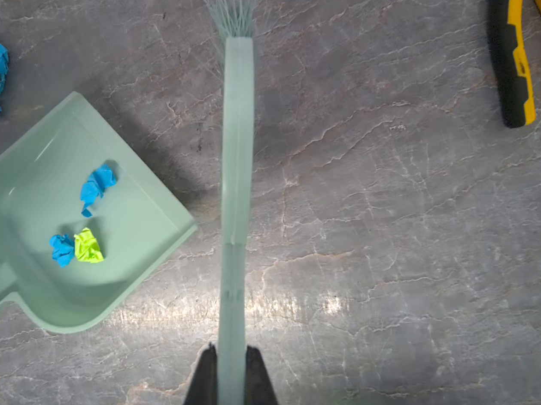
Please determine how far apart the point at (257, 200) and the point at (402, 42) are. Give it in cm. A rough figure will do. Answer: roughly 17 cm
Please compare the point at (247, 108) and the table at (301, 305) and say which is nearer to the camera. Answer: the point at (247, 108)
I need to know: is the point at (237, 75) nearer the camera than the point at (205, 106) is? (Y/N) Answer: Y
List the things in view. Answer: In view are a pale-green dustpan, a pale-green brush, crumpled blue and lime-green wads, part of a black-and-yellow object, dark gripper fingers, and a grey marbled surface.
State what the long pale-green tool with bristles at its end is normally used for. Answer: It is normally used for brushing or sweeping up bits of dirt and litter.
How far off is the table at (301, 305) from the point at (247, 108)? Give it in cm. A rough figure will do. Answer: roughly 21 cm
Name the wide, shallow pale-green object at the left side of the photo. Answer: It is a dustpan.
